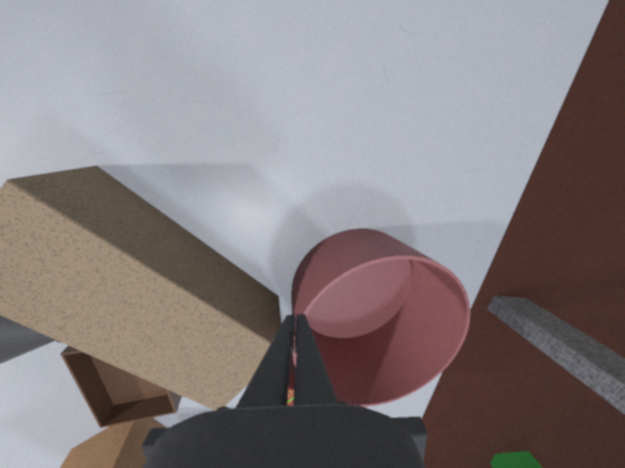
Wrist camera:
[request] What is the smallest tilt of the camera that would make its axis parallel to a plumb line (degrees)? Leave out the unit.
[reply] 23
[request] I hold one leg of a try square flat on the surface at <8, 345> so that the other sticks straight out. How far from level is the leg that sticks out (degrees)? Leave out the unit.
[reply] 54
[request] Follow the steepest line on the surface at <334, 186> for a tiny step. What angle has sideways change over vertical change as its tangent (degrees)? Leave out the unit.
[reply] 90
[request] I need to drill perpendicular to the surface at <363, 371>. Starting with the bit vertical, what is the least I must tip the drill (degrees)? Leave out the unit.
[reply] 85
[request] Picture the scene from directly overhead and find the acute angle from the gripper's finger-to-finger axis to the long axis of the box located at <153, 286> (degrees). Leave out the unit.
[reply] 47
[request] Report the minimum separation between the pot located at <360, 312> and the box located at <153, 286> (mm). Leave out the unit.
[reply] 6
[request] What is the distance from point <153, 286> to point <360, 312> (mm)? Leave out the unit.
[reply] 193
